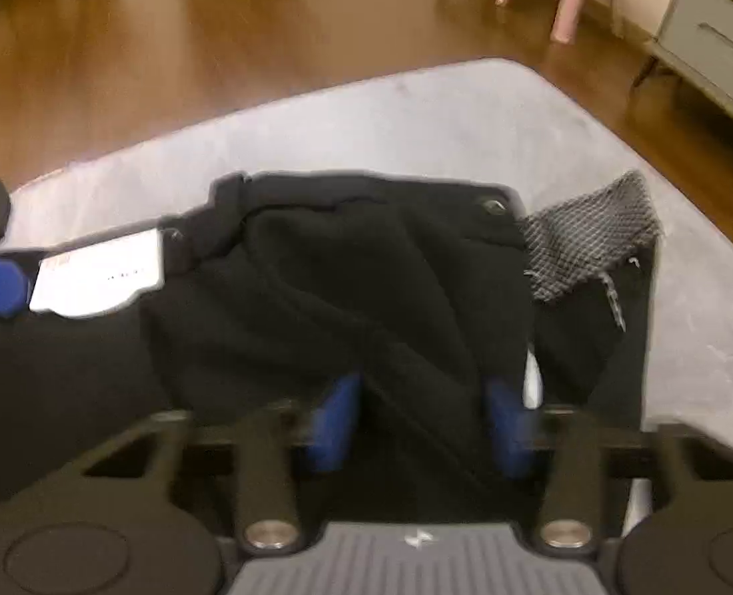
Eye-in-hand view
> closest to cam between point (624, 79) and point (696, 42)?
Point (696, 42)
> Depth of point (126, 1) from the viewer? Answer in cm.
150.8 cm
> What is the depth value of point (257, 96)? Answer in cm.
107.0 cm
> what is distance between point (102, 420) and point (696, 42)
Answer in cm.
140.2 cm
